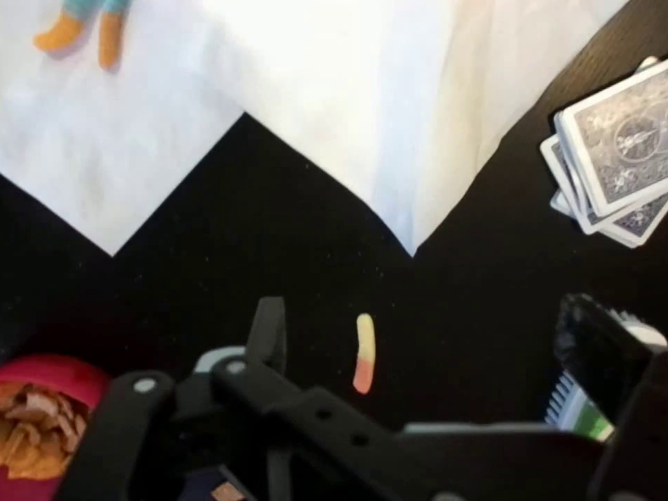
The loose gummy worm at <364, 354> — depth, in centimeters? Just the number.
33
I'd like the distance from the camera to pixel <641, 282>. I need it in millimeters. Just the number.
321
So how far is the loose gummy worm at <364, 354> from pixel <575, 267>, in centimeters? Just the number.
14
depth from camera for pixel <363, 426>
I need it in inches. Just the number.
3
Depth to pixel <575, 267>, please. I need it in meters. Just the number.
0.32
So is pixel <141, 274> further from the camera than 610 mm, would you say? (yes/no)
No
